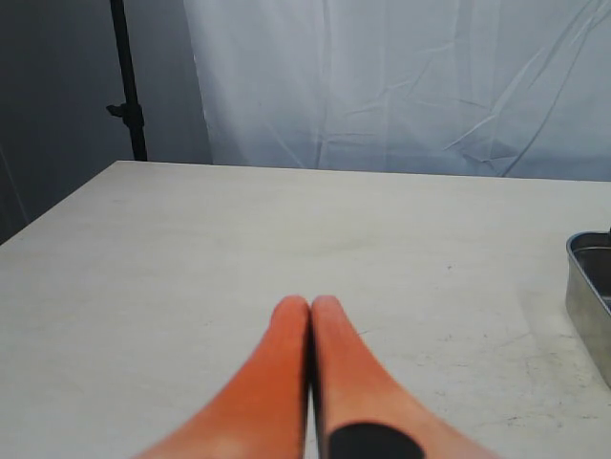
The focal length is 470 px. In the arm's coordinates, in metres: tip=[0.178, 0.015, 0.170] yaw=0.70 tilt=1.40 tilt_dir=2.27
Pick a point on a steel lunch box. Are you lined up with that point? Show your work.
Steel lunch box: at (587, 287)
Where the gripper would land if lowered straight down: below the image
Error right in the image: about 0.211 m
Error up in the image: about 0.188 m
Image right, in the arm's axes = (cos(yaw), sin(yaw)) = (cos(0.70), sin(0.70)) = (0.765, 0.644)
Image up, in the arm's axes = (-sin(yaw), cos(yaw)) = (-0.644, 0.765)
Move = error right * image right + error up * image up = 0.211 * (0.765, 0.644) + 0.188 * (-0.644, 0.765) = (0.040, 0.280) m
New position = tip + move = (0.178, 0.015) + (0.040, 0.280) = (0.218, 0.295) m
Distance to move = sqrt(0.040^2 + 0.280^2) = 0.283 m
Lined up (within 0.02 m)? 0.283 >= 0.02, so no
